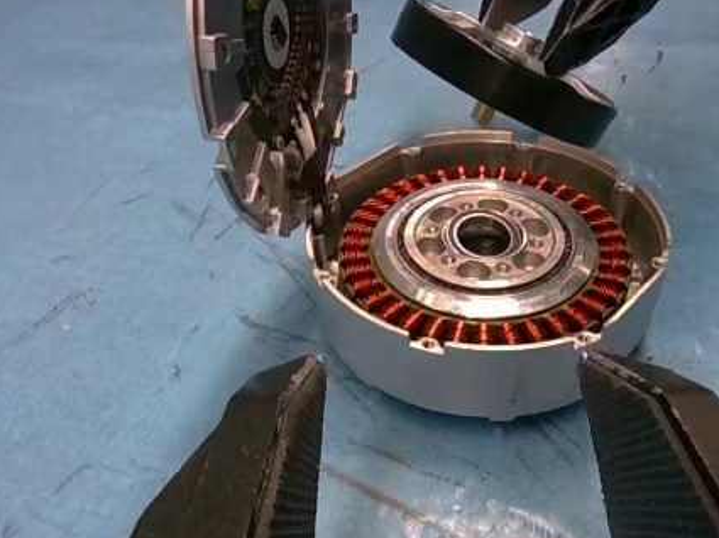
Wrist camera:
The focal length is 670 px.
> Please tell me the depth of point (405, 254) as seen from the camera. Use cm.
Point (405, 254) has a depth from the camera of 18cm.
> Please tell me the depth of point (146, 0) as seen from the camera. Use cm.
Point (146, 0) has a depth from the camera of 42cm.
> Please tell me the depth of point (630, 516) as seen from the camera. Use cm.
Point (630, 516) has a depth from the camera of 9cm.
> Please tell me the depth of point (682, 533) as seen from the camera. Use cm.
Point (682, 533) has a depth from the camera of 7cm.
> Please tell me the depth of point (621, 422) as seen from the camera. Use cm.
Point (621, 422) has a depth from the camera of 9cm.
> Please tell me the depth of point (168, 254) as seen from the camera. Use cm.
Point (168, 254) has a depth from the camera of 22cm.
